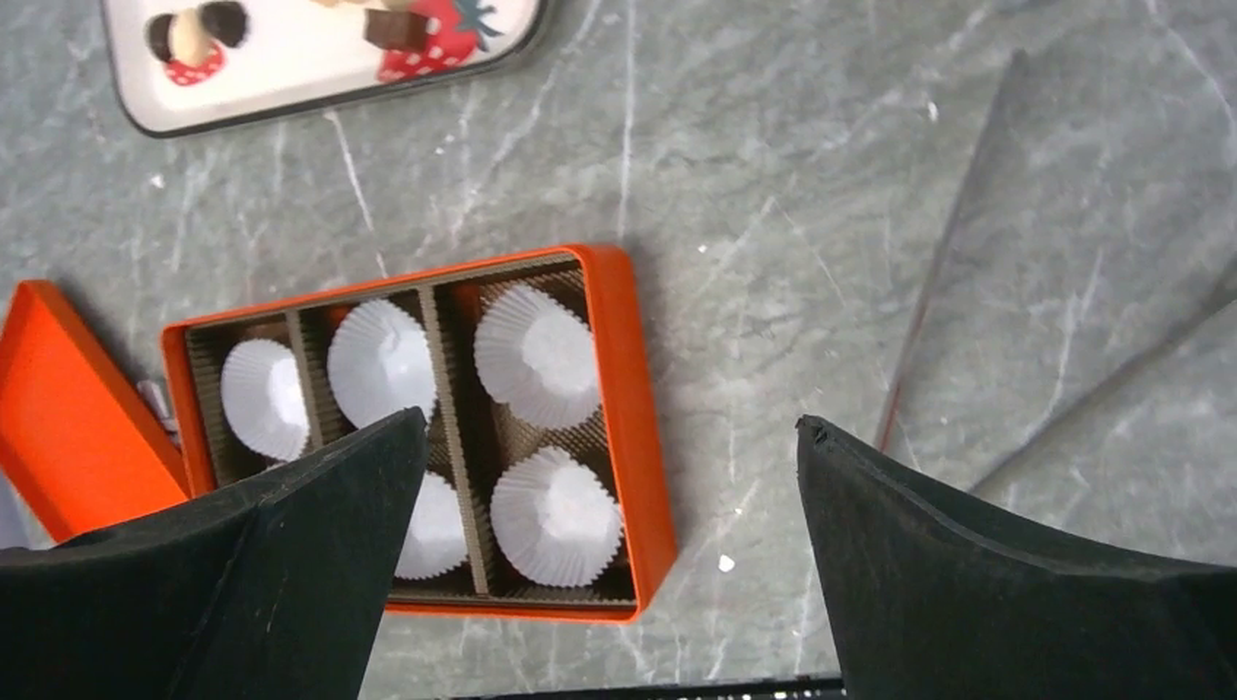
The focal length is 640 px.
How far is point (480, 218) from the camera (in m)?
0.393
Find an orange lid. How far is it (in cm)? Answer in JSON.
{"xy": [88, 452], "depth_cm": 55.3}
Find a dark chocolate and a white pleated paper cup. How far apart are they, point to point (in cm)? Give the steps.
Dark chocolate: pixel (165, 57), depth: about 45.0 cm
White pleated paper cup: pixel (556, 518), depth: about 39.0 cm
Offset across the image: about 42.7 cm
Depth offset = 45.0 - 39.0 = 6.0 cm
Straight-line distance = sqrt(offset across the image^2 + depth offset^2) = sqrt(42.7^2 + 6.0^2) = 43.1 cm
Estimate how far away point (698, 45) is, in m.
0.335
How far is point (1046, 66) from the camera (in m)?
0.285
